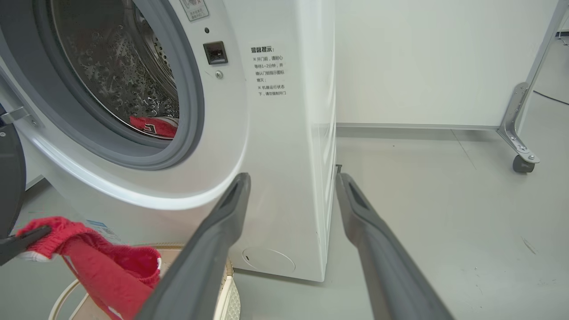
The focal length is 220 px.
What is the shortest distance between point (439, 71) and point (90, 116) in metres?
0.874

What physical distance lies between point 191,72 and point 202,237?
21.0 cm

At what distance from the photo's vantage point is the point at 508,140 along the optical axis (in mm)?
664

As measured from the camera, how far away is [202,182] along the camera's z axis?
34.0 centimetres

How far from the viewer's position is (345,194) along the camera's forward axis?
9.1cm

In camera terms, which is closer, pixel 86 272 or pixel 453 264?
pixel 86 272

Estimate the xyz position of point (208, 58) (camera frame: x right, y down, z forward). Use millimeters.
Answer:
(-75, -99, 216)

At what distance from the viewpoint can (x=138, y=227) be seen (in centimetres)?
45.1

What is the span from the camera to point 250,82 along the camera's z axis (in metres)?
0.205

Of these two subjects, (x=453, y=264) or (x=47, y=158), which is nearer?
(x=47, y=158)

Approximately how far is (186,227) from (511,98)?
961mm

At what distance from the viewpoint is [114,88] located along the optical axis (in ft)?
1.497

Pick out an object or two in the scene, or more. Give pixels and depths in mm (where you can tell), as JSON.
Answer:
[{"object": "drum", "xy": [115, 67], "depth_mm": 501}, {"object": "washing machine door", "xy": [10, 177]}]

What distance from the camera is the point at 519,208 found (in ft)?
1.715

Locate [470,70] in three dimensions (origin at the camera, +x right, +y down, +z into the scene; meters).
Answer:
(0.550, -0.259, 0.624)

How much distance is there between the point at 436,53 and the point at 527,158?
39.6 centimetres

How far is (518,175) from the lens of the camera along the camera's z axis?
606 millimetres

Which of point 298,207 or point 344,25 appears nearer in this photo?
point 298,207
